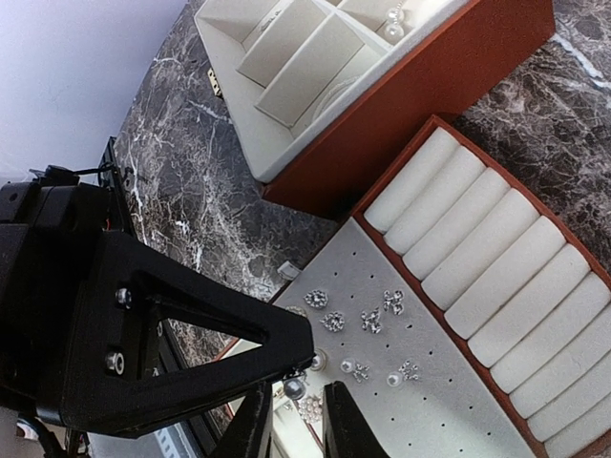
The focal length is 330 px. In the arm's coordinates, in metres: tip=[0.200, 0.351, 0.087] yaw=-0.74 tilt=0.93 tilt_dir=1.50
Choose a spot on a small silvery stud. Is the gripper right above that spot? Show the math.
Small silvery stud: pixel (334, 322)
Where the gripper would land: (377, 367)
Gap right in the picture: about -0.022 m
Gap up in the picture: about 0.021 m
Picture right, in the arm's axes = (cos(yaw), sin(yaw)) = (cos(-0.74), sin(-0.74)) = (0.738, -0.674)
Picture up, in the arm's axes = (-sin(yaw), cos(yaw)) = (0.674, 0.738)
Move = gap right * picture right + gap up * picture up = -0.022 * (0.738, -0.674) + 0.021 * (0.674, 0.738) = (-0.002, 0.030) m
New position = tip + move = (0.200, 0.351) + (-0.002, 0.030) = (0.198, 0.381) m
Distance to move = sqrt((-0.002)^2 + 0.030^2) = 0.030 m
Lined up (within 0.02 m)? 0.030 >= 0.02, so no
